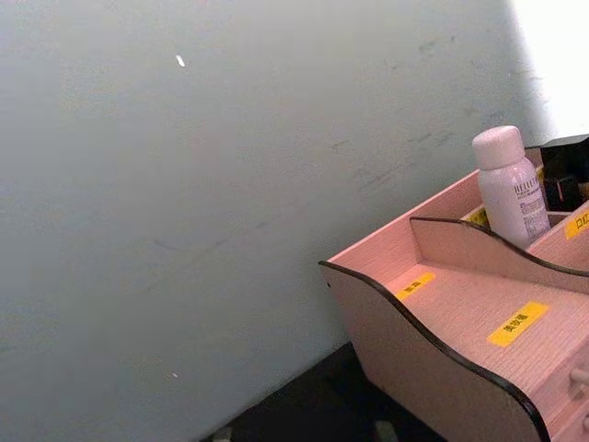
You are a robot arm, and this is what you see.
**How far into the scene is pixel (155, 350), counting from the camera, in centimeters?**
About 38.9 cm.

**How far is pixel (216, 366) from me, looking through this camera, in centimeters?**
Roughly 41.7 cm from the viewpoint.

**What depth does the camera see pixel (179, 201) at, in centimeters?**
Roughly 36.1 cm from the viewpoint.

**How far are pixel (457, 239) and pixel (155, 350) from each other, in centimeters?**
Looks like 33.1 cm.

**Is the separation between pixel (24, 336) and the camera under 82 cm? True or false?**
True

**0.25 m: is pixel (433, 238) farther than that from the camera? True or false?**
True

